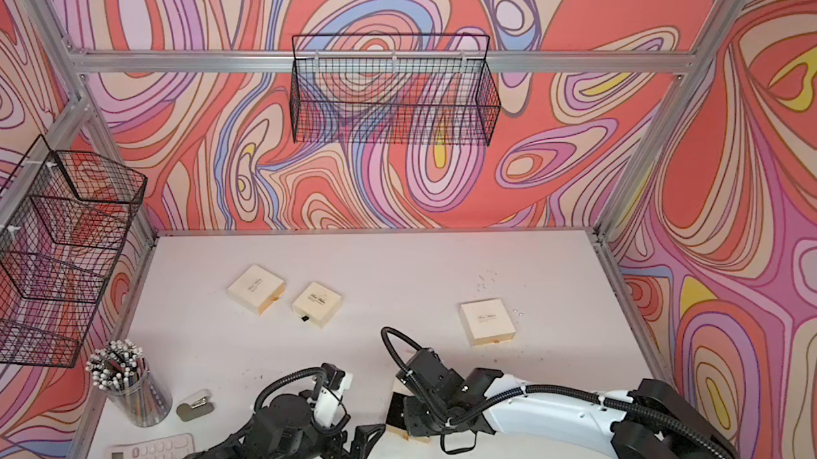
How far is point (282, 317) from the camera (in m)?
1.068
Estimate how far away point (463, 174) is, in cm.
114.0
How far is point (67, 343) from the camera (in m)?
0.651
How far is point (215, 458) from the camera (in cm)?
60.2
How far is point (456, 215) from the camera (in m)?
1.233
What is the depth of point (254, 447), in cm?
61.7
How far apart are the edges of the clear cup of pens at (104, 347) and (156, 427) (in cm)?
18.9
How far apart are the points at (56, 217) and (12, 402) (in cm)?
31.1
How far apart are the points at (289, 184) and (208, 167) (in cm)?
19.0
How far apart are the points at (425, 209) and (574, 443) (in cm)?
78.0
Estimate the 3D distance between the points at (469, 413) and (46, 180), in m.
0.772
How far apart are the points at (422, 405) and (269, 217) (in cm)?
65.7
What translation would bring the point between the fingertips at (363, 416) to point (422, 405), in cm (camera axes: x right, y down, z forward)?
10.0, -1.5, 1.3
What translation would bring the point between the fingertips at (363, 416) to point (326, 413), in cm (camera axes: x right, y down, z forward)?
-5.5, -3.1, -9.4
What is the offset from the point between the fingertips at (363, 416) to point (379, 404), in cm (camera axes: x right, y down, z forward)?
3.3, 1.5, 12.8
